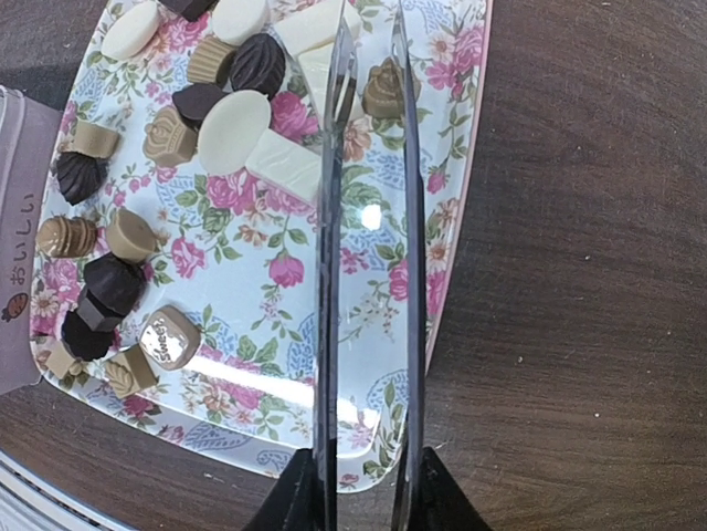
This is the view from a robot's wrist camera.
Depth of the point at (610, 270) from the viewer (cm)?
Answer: About 16.1 cm.
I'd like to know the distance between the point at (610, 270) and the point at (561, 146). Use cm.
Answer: About 6.7 cm.
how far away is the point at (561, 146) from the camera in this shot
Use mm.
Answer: About 162 mm.
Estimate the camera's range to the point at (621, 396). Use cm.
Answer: About 16.1 cm.
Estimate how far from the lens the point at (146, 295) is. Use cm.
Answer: About 16.5 cm.
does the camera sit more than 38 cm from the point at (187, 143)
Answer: No.
